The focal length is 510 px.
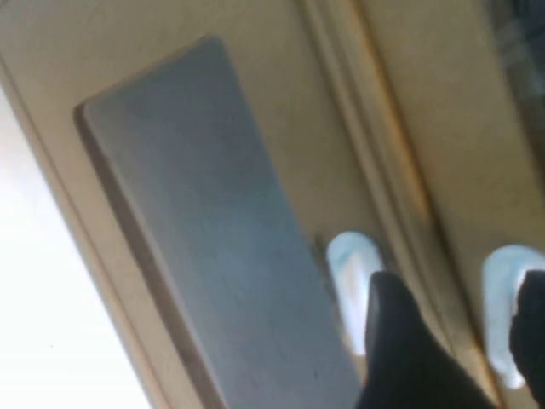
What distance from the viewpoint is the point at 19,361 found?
19.8 centimetres

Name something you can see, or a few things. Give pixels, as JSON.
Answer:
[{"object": "grey window", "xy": [197, 239]}]

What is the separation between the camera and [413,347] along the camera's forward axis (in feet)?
0.237

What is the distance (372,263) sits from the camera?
136 mm

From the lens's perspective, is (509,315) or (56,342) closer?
(509,315)

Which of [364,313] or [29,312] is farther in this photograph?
[29,312]

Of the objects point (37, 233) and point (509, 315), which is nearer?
point (509, 315)

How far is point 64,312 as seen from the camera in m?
0.218

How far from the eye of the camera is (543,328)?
10.5 centimetres

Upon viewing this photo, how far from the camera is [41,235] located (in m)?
0.217

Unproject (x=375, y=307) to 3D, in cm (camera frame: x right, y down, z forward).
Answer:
(2.2, 1.9, 10.3)

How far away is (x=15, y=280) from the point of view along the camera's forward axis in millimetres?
205

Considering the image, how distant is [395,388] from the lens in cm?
5.6

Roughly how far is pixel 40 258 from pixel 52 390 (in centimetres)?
5.3

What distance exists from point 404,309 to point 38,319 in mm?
168

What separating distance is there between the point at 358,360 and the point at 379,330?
72 millimetres

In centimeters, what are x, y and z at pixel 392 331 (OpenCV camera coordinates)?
(1.9, 1.9, 7.9)

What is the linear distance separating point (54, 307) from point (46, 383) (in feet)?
0.098
